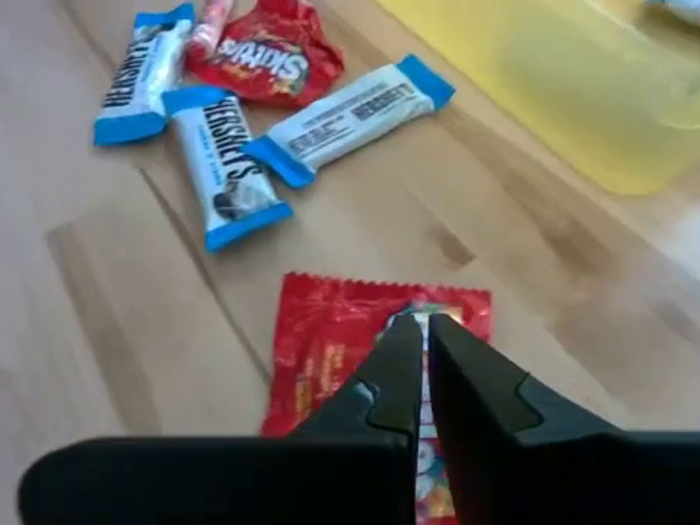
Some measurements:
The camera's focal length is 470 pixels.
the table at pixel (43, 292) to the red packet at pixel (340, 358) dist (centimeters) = 11.6
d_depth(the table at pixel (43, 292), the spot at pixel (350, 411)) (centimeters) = 12.0
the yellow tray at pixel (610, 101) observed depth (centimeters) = 15.7
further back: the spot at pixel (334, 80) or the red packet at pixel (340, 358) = spot at pixel (334, 80)
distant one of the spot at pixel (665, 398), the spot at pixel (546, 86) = spot at pixel (546, 86)
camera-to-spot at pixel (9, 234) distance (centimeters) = 19.9
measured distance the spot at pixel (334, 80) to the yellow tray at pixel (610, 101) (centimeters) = 12.8
